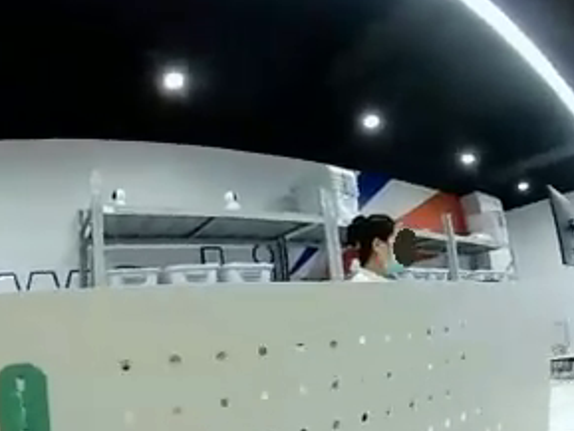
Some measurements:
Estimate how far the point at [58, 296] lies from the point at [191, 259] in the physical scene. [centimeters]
My estimate is 275.8 centimeters.
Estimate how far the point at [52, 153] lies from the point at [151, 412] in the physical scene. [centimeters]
My estimate is 288.9 centimeters.
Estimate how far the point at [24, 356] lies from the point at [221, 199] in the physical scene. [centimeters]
My estimate is 305.2 centimeters.
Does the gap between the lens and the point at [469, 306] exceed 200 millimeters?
Yes.
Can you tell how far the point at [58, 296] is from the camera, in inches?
I'd estimate 6.9 inches.
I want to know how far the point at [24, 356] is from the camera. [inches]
Looks like 6.2 inches.
